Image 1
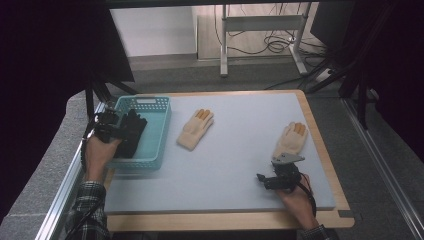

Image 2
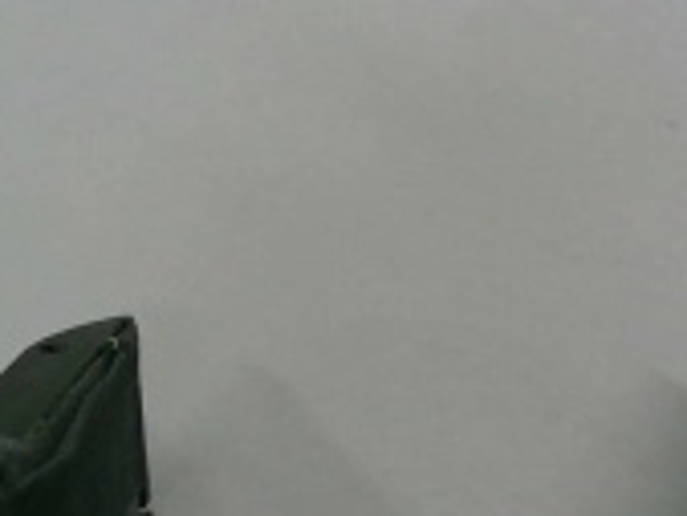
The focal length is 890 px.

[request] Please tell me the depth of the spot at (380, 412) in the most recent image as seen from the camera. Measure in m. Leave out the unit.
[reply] 0.110
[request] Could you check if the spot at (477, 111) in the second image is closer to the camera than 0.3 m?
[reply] Yep
